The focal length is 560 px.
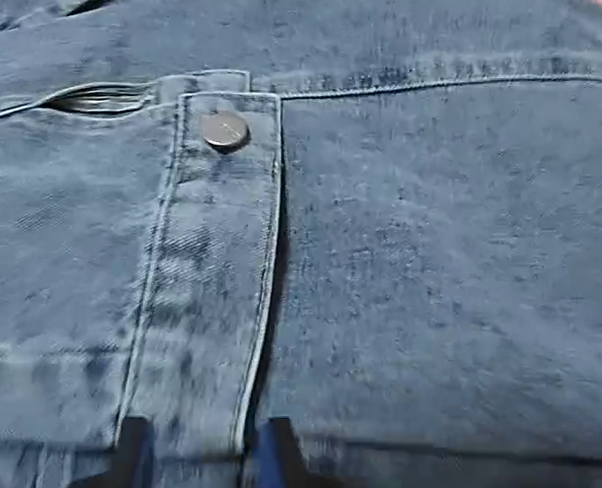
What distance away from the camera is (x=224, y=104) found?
21.4cm

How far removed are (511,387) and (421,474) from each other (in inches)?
1.44

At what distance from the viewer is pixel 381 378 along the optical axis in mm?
159

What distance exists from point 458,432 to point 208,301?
0.293ft

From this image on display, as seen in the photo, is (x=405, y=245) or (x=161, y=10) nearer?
(x=405, y=245)

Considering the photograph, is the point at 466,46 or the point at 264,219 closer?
the point at 264,219

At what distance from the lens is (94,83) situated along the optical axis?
223 mm

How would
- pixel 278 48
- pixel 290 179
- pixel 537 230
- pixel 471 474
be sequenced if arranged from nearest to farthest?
pixel 471 474
pixel 537 230
pixel 290 179
pixel 278 48

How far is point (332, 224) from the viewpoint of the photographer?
7.27 inches

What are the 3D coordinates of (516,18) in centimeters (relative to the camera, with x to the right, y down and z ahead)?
(9.9, -10.0, 21.9)

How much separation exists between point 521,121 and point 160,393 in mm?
160

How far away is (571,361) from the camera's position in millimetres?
151

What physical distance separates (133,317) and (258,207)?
0.06m

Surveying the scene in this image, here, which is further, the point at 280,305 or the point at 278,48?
the point at 278,48

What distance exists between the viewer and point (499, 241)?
0.563 ft

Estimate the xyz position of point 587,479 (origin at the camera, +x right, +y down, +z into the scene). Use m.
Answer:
(0.090, 0.068, 0.141)

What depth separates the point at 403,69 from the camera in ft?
0.70

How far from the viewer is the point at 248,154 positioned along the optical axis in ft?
0.67

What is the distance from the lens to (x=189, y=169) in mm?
202

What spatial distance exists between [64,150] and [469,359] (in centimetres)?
17.3

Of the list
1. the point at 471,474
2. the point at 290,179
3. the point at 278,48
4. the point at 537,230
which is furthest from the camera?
the point at 278,48

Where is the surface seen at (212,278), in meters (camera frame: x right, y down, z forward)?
(-0.029, 0.011, 0.181)

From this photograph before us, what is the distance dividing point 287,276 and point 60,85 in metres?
0.14
